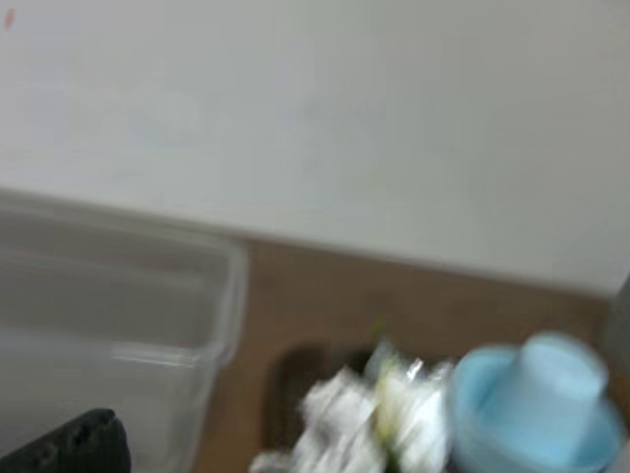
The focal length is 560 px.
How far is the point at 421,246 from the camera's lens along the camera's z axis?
0.67 m

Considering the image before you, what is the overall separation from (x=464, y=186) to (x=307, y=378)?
0.32 meters

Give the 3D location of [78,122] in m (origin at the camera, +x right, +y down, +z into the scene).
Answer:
(-0.227, -0.111, 0.581)

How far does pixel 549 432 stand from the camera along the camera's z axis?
0.33 metres

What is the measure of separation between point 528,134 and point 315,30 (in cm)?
26.3

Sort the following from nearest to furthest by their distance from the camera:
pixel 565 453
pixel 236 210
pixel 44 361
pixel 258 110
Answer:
pixel 44 361 → pixel 565 453 → pixel 258 110 → pixel 236 210

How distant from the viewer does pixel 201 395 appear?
0.952ft

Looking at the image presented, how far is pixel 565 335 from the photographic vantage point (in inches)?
22.76

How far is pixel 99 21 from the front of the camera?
0.55 metres

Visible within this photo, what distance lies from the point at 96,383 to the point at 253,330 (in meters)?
0.21

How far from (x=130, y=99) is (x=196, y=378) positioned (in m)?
0.38

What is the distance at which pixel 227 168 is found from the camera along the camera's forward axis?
0.61 meters

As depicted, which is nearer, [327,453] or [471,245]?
[327,453]

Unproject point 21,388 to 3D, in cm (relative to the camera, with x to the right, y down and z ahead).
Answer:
(-12.9, 6.8, 26.8)

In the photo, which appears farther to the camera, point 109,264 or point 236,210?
point 236,210

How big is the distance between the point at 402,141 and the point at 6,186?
1.329 ft

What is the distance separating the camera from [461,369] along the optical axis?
0.40 m

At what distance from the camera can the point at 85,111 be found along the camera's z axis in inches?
22.73

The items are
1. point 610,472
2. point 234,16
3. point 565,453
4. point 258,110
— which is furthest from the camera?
point 258,110

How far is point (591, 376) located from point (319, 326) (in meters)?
0.23

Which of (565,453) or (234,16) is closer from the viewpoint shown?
(565,453)

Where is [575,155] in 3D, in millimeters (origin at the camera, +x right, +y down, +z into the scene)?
(308, -97, 631)

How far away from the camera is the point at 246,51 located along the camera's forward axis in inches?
22.18
